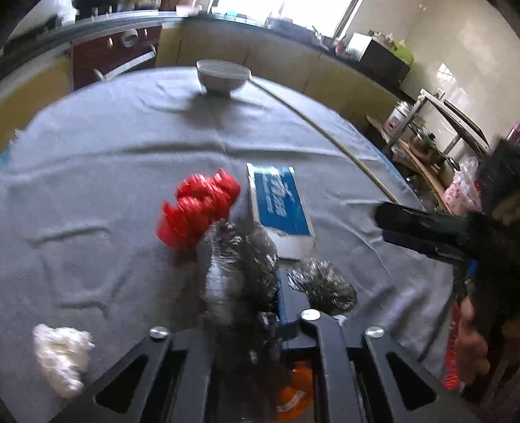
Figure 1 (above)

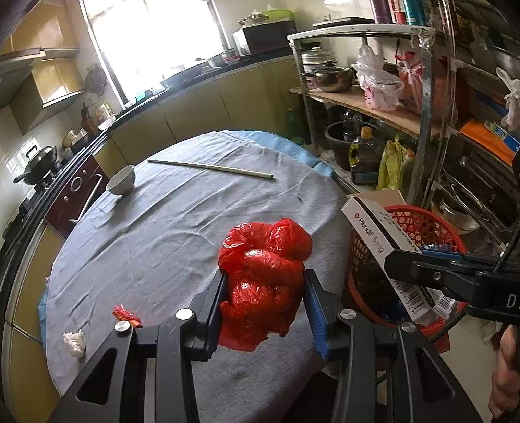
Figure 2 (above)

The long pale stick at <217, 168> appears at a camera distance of 482 millimetres.
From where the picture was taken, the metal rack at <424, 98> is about 337 millimetres away.
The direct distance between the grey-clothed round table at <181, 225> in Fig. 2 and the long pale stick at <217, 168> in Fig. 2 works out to 171 millimetres.
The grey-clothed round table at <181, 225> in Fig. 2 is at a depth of 379 millimetres.
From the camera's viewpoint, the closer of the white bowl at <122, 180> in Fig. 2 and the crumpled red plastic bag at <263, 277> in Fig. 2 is the crumpled red plastic bag.
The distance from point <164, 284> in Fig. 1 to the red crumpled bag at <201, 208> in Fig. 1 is 69 millimetres.
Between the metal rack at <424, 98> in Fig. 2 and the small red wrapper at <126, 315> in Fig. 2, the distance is 739 millimetres.
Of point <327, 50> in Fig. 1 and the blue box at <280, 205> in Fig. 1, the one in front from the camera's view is the blue box at <280, 205> in Fig. 1.
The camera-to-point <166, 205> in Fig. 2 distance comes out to 448 millimetres.
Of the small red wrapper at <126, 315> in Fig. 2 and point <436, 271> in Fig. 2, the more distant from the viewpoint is the small red wrapper at <126, 315> in Fig. 2.
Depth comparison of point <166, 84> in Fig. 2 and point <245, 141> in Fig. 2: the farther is point <166, 84> in Fig. 2.
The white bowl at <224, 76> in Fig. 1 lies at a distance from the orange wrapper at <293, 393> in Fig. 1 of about 455 millimetres.
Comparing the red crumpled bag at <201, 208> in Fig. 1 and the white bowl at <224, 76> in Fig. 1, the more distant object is the white bowl.
